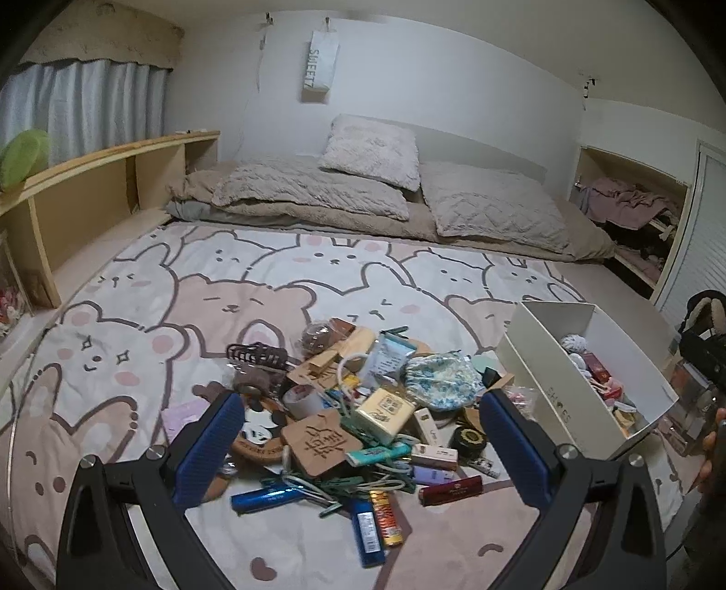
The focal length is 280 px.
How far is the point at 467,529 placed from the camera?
21.3 cm

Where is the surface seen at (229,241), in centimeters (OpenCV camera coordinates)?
(-37.8, -15.6, 72.7)

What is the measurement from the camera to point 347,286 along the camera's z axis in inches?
24.71

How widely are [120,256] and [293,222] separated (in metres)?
0.553

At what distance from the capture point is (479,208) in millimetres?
959

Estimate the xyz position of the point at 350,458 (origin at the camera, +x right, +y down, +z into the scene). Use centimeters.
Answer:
(-1.3, 16.8, 25.6)

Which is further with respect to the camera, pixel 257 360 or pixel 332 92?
pixel 332 92

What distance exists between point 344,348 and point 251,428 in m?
0.193

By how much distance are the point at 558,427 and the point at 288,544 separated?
37.7cm

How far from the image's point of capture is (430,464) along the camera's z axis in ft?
0.919

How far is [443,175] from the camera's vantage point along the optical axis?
42.00 inches

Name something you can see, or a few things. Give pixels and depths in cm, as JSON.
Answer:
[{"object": "white box", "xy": [549, 393], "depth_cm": 33.6}, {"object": "wooden tag", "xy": [318, 443], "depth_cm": 26.8}, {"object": "blue tube", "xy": [263, 497], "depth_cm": 22.0}, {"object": "floral pouch", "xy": [442, 379], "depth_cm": 36.8}, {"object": "bear-and-rabbit patterned blanket", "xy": [132, 318], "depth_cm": 40.1}]

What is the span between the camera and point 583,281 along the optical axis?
85.8cm

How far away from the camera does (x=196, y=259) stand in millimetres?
618

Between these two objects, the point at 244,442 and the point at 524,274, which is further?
the point at 524,274

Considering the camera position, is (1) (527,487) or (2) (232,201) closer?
(1) (527,487)

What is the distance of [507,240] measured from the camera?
97.3 centimetres

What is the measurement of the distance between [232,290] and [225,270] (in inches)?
3.47
